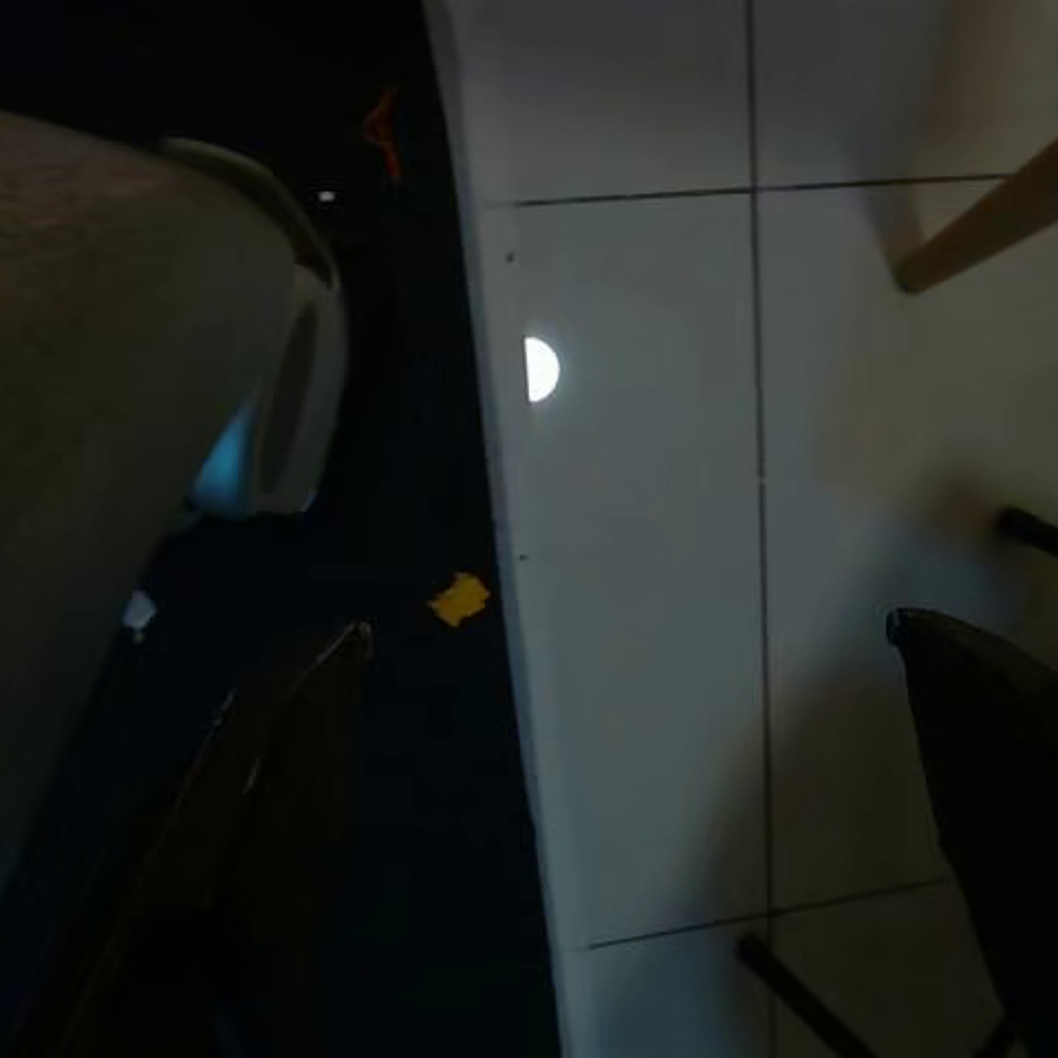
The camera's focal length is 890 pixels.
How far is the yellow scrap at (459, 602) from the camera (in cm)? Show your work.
Real size ~ 3.9 cm
Opposite edges: (442, 620), (481, 581)
Size in the image = sqrt((481 - 442)**2 + (620 - 581)**2) = 55 px
Depth = focal length * real size / size in the image = 890 * 3.9 / 55 = 63.1 cm
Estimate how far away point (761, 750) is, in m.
0.73
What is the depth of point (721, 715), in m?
0.71
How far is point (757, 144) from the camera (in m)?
0.62
